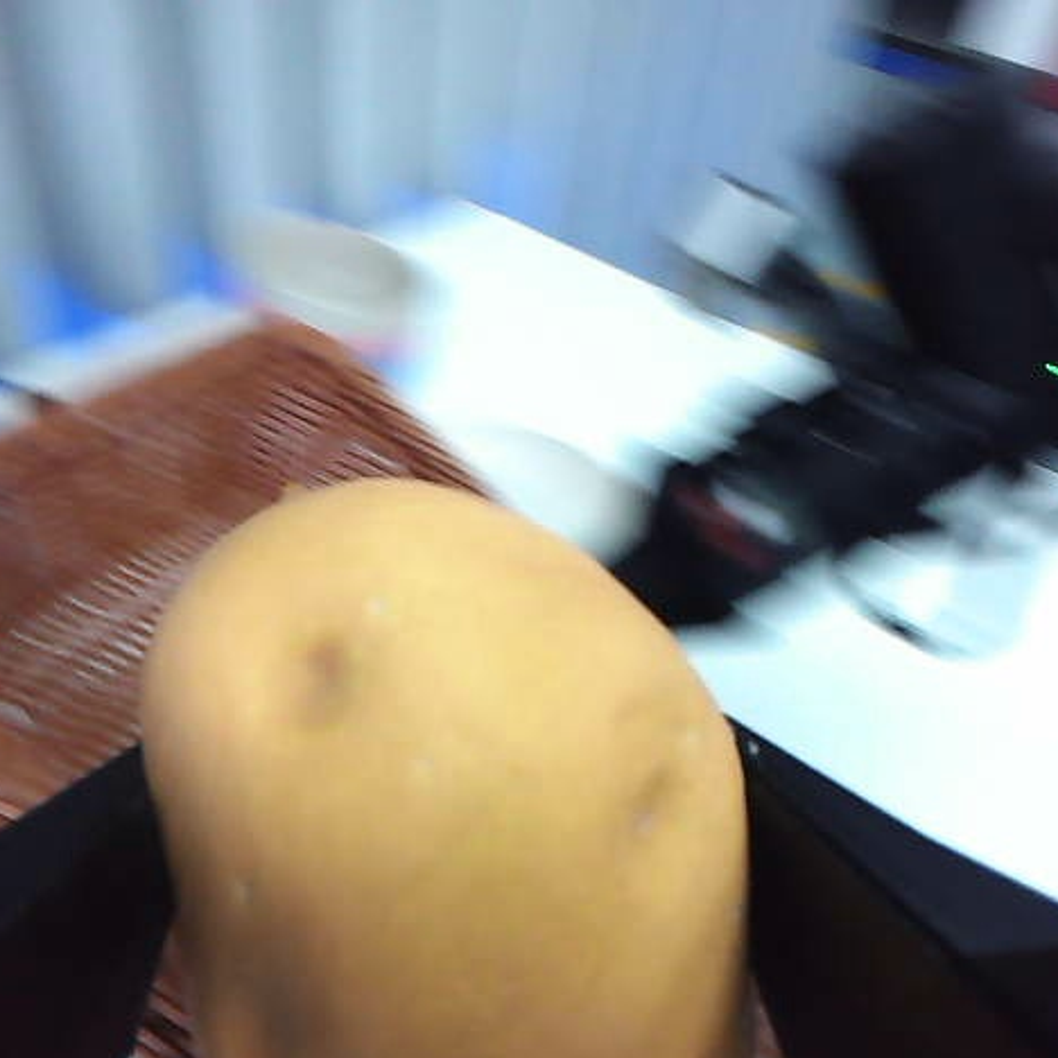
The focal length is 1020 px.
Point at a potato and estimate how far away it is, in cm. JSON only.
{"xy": [446, 794], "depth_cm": 8.3}
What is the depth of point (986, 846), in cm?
56.9
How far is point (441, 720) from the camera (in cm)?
8.5
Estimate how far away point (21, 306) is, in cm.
78.6
